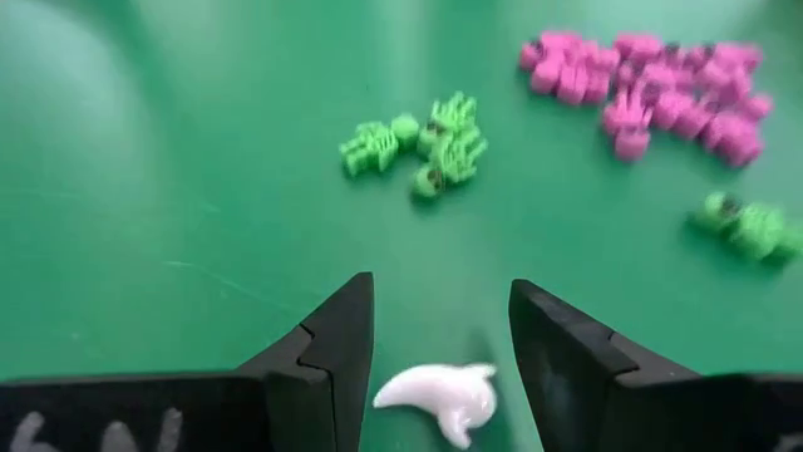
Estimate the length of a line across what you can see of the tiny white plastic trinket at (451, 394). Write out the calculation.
Actual size ≈ 2.7 cm
Edges: (403, 371), (492, 414)
Size in the image = sqrt((492 - 403)^2 + (414 - 371)^2) = 99 px
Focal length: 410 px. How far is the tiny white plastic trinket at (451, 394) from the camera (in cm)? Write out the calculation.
Depth = focal length * actual size / size in the image = 410 * 2.7 / 99 = 11.2 cm
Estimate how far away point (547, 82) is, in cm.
19.3
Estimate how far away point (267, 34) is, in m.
0.23
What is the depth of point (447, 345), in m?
0.13
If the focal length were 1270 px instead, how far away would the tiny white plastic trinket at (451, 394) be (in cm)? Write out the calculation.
Depth = focal length * actual size / size in the image = 1270 * 2.7 / 99 = 34.6 cm
